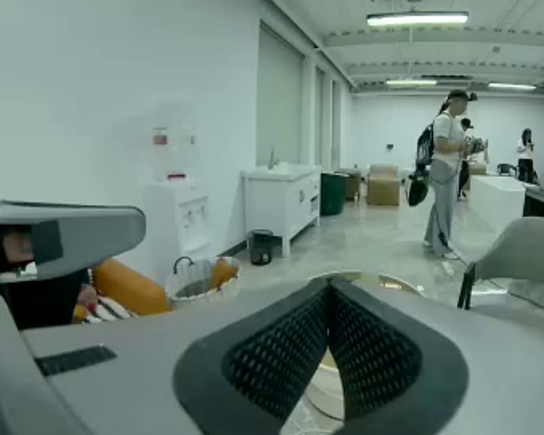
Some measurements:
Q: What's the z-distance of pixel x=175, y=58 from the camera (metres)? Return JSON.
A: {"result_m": 1.41}
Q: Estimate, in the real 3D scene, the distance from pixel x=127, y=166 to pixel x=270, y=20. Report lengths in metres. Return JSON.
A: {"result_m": 2.22}
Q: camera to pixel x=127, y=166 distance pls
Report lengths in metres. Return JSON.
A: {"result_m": 1.35}
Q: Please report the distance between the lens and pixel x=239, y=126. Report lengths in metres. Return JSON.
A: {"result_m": 2.19}
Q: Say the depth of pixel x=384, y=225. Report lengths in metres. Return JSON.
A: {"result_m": 2.99}
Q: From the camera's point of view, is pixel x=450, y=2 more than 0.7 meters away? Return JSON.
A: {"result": true}
